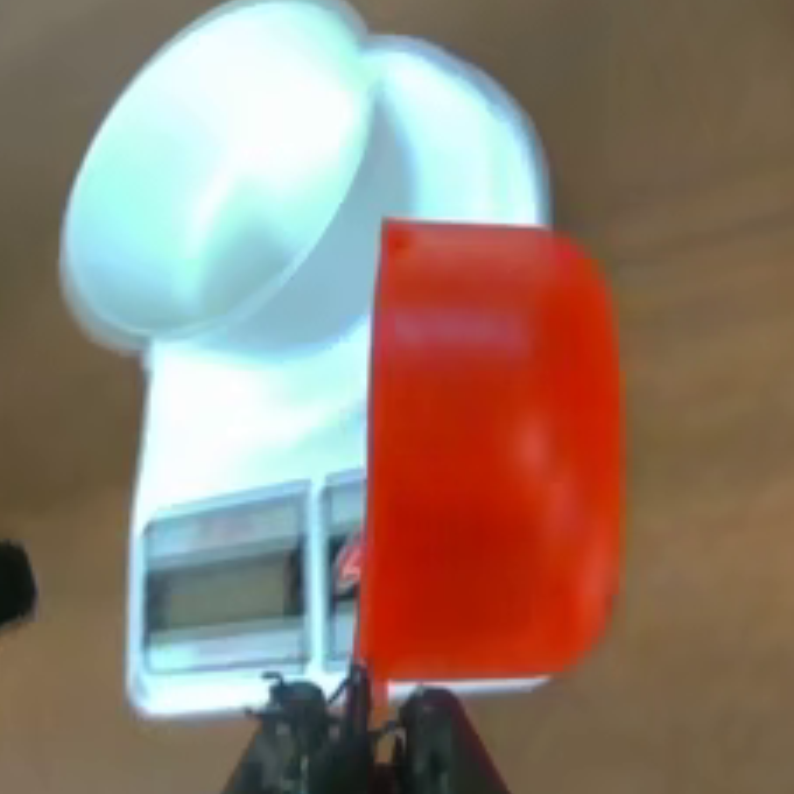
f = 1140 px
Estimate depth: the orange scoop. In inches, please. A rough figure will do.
4
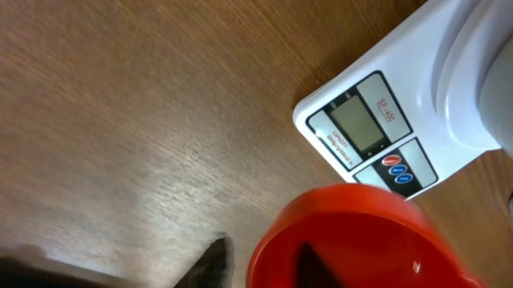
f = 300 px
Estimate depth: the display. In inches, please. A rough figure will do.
8
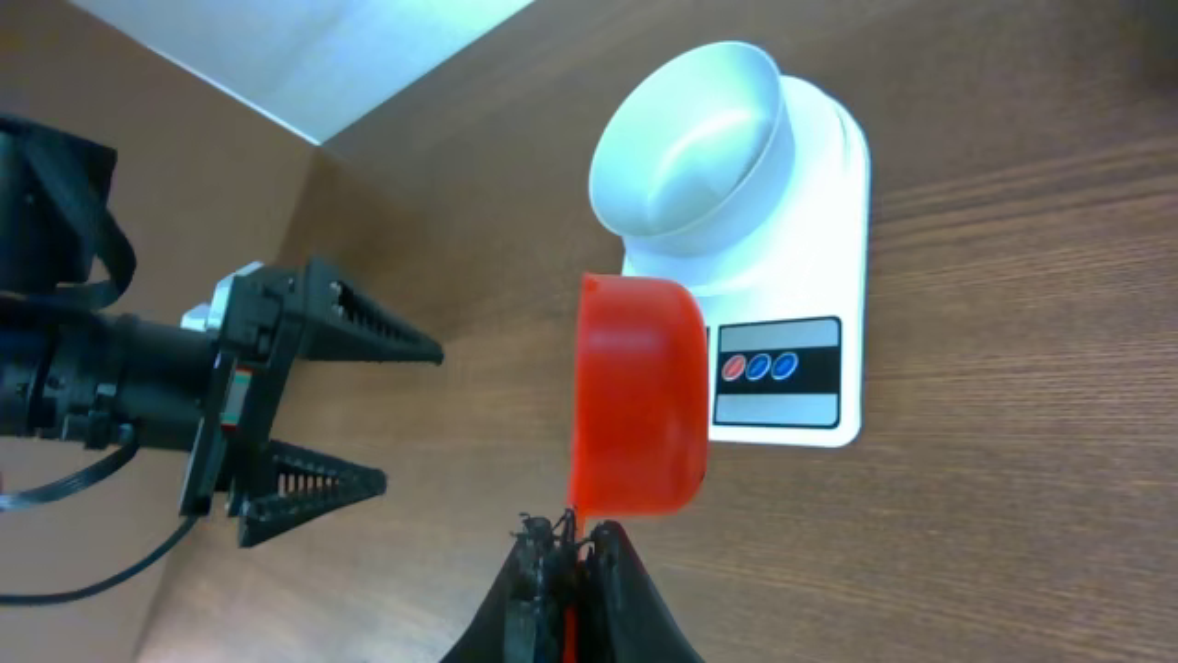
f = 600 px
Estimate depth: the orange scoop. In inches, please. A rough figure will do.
4
